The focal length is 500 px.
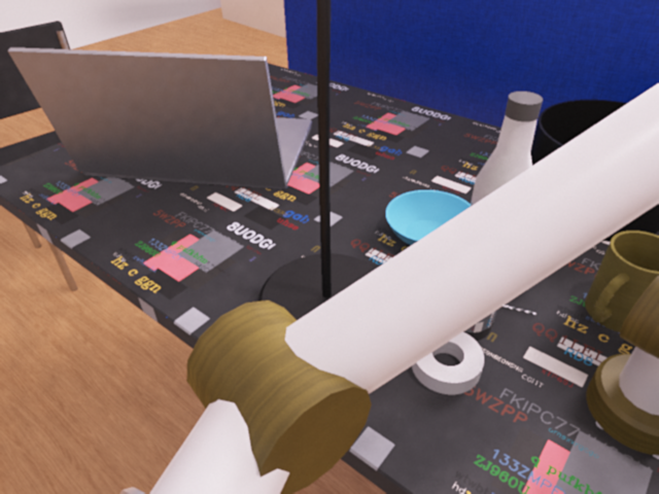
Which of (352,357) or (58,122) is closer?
(352,357)

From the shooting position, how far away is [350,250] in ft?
2.146

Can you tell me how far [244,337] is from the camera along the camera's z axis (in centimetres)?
24.6

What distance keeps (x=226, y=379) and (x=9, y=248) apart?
2.348 m

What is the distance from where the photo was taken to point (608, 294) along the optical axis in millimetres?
490

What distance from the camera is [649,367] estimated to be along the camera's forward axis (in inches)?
15.96

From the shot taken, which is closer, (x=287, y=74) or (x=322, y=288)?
(x=322, y=288)

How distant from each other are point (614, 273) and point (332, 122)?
591 millimetres

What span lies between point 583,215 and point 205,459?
0.205m

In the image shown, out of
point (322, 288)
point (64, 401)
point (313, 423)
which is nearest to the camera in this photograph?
point (313, 423)

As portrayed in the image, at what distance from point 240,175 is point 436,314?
57.5 centimetres

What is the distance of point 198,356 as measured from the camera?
9.97 inches

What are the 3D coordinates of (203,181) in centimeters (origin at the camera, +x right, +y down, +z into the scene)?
(-19.9, -10.3, 78.4)

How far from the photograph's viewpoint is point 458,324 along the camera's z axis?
0.241 meters

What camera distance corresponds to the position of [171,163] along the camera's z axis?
76.2 centimetres

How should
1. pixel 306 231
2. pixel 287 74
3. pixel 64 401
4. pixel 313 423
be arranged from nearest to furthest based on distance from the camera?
pixel 313 423, pixel 306 231, pixel 287 74, pixel 64 401

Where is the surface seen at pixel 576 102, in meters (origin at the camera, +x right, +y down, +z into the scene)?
(0.365, -0.214, 0.737)

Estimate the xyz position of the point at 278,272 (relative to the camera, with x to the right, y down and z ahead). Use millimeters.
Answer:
(-61, 30, 596)

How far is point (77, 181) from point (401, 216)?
521mm

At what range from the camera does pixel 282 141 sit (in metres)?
0.872

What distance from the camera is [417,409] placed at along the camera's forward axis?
47.0cm

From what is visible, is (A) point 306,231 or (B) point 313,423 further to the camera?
(A) point 306,231

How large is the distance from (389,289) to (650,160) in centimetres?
13.7
